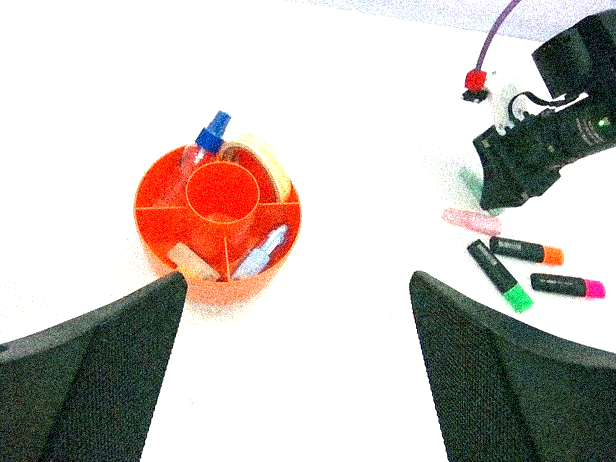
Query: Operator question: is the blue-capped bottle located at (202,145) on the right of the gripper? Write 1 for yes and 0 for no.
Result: 0
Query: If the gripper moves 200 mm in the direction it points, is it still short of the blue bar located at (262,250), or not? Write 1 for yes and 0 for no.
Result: 0
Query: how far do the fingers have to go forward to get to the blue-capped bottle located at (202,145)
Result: About 209 mm.
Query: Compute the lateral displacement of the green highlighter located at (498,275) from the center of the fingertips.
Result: About 247 mm to the right, I think.
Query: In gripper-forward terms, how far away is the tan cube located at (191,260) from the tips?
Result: About 144 mm along the axis.
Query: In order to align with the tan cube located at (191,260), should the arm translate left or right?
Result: Left for the tan cube located at (191,260).
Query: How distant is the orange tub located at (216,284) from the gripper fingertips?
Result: Approximately 183 mm.
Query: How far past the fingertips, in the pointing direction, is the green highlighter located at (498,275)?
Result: That'd be 197 mm.
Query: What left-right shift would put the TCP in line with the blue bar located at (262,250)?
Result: My estimate is 42 mm to the left.
